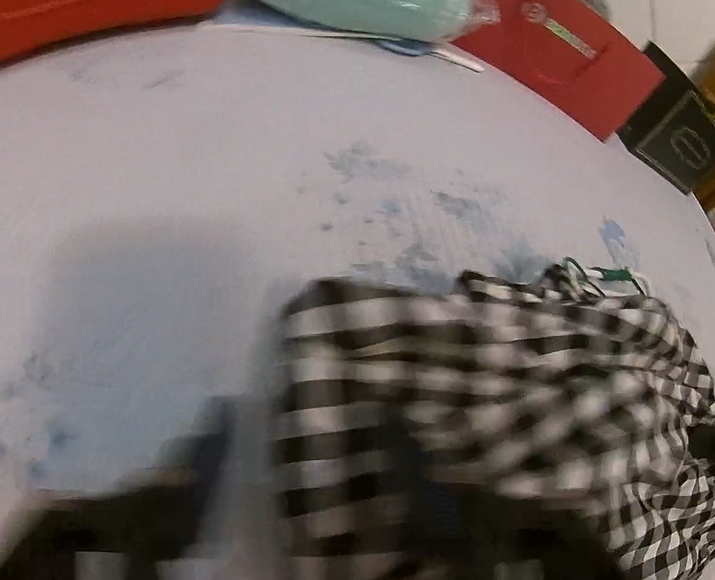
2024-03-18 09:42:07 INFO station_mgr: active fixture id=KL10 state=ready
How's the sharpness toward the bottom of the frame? blurry
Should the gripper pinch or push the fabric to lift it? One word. pinch
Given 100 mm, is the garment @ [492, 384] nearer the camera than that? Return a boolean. false
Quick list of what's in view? checkered cloth, white surface, red items, black box-like item, gripper
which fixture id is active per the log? KL10
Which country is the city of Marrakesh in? Marrakesh is in Morocco.
